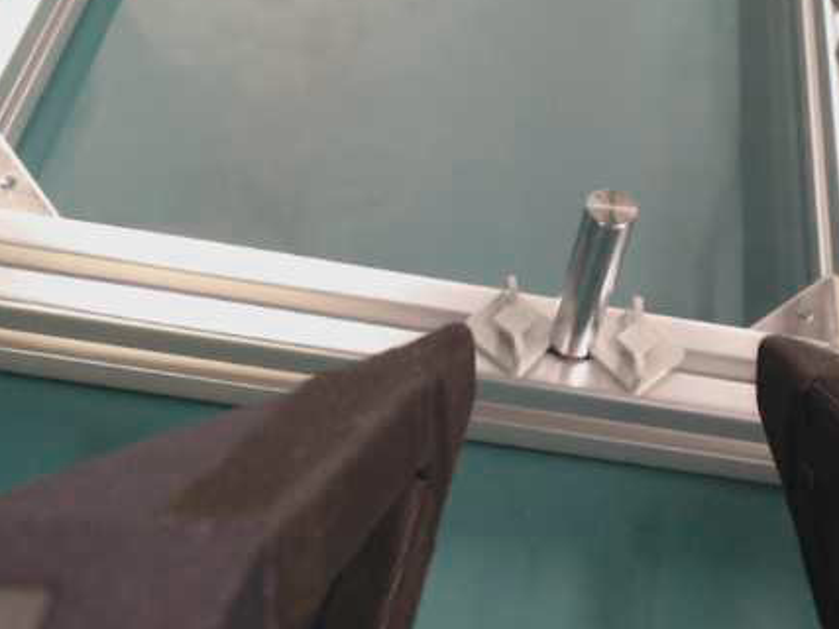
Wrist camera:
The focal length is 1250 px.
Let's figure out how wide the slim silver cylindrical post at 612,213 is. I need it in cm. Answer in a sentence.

The width across the slim silver cylindrical post at 612,213 works out to 1.2 centimeters.

